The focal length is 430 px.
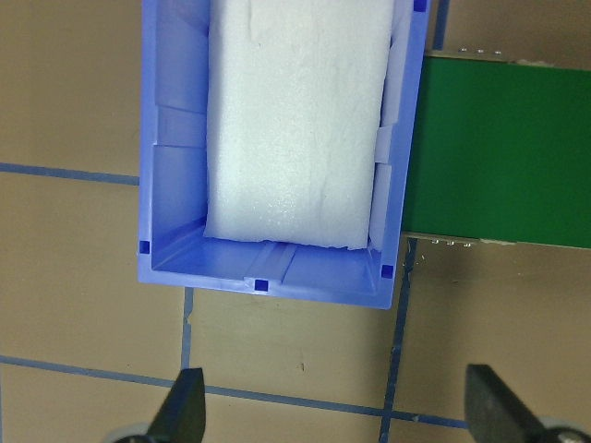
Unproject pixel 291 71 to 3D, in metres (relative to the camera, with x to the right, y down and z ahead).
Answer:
(-0.006, -0.144, 0.405)

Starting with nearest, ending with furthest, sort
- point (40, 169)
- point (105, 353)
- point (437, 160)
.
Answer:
point (437, 160) → point (40, 169) → point (105, 353)

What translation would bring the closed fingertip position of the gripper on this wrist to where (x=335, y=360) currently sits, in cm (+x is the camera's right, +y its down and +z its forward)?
(3.0, 9.7, 32.2)

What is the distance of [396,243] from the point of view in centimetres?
31.5

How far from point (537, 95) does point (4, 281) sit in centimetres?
59.1

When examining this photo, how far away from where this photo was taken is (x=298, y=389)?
49.2 centimetres

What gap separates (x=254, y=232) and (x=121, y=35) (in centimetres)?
24.7

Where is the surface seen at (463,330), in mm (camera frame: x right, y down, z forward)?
(179, 117, 465)

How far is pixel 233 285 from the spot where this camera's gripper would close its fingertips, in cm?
18.4

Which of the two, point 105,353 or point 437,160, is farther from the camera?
point 105,353

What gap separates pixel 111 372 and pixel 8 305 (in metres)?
0.15

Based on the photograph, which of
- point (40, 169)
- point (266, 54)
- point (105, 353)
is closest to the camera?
point (266, 54)

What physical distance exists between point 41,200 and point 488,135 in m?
0.47

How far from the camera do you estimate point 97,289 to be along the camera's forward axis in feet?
1.62

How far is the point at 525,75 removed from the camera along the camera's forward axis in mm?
352

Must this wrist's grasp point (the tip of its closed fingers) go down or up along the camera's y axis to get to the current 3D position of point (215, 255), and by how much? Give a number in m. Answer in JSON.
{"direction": "up", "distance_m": 0.028}

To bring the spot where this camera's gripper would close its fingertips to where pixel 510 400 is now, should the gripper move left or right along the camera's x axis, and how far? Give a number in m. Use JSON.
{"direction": "right", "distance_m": 0.047}

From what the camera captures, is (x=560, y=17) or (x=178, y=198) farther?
(x=560, y=17)

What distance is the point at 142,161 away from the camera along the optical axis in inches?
12.78

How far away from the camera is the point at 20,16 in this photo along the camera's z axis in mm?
449

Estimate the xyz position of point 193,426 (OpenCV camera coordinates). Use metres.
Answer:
(-0.032, 0.062, 0.131)

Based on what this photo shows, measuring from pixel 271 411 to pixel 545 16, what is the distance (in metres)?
0.51

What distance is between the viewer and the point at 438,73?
0.36 metres

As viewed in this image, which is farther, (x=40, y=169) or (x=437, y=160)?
(x=40, y=169)

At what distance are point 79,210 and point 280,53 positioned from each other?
0.923ft

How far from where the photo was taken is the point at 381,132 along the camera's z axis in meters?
0.38

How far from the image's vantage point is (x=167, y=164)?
34.8 cm
